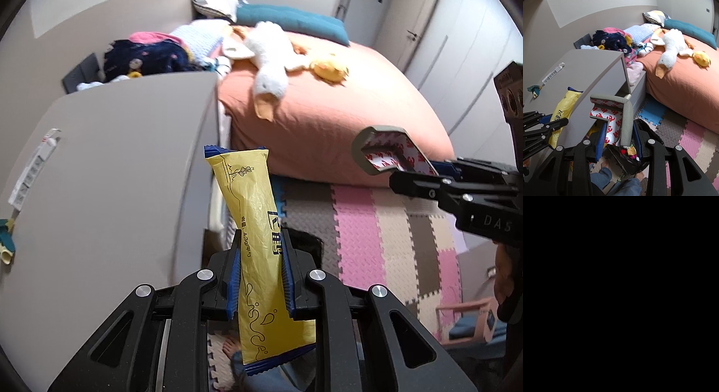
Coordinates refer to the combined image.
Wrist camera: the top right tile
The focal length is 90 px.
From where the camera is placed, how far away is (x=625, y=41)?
0.568 metres

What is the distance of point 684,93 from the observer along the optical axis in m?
0.626

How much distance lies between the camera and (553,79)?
1.308ft

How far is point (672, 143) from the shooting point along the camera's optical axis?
731 millimetres

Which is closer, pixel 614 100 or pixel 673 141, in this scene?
pixel 614 100

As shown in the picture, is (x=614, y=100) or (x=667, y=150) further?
(x=614, y=100)

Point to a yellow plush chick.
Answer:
(702, 58)

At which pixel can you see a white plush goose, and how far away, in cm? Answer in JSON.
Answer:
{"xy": [669, 48], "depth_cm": 66.2}

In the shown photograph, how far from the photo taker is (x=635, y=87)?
2.192ft

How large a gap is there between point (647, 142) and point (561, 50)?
763 millimetres

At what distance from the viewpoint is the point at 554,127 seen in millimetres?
126

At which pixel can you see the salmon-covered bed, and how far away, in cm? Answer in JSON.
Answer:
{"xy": [695, 93], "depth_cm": 55.7}

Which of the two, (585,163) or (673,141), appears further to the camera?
(673,141)

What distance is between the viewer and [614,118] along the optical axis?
0.390 ft

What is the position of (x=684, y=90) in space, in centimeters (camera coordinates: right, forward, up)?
(50.5, 60.3, 6.7)

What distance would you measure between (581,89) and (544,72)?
482 mm

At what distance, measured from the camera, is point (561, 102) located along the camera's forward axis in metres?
0.161

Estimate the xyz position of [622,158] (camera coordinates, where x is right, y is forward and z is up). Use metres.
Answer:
(0.013, 0.678, -0.522)

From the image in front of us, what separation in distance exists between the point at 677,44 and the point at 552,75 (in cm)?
104.2

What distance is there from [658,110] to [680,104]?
0.276 metres
